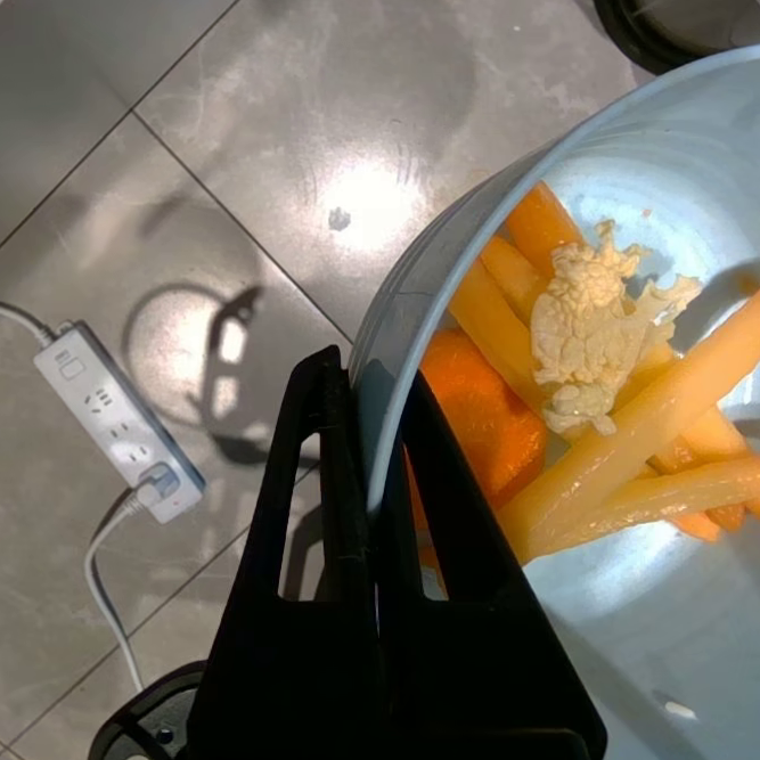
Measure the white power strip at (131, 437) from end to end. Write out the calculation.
True size ≈ 20.9 cm
Edges: (56, 338), (186, 510)
Size in the image = sqrt((186 - 56)^2 + (510 - 338)^2) = 216 px
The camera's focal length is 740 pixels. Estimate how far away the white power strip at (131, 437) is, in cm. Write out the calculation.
Distance from the camera = focal length * true size / size in the image = 740 * 20.9 / 216 = 71.6 cm
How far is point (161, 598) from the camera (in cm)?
80.9
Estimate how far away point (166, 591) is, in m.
0.807
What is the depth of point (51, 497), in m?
0.770
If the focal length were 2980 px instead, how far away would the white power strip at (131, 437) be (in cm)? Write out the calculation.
Distance from the camera = focal length * true size / size in the image = 2980 * 20.9 / 216 = 288.3 cm
